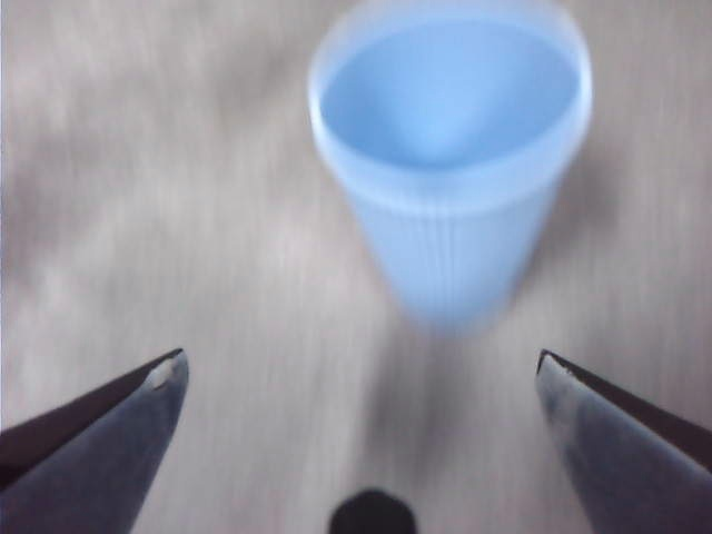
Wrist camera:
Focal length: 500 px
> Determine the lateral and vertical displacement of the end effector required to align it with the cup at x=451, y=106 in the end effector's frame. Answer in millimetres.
right: 33 millimetres / up: 60 millimetres
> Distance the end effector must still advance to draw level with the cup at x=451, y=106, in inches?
3.3 inches
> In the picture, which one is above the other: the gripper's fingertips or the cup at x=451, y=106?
the cup at x=451, y=106
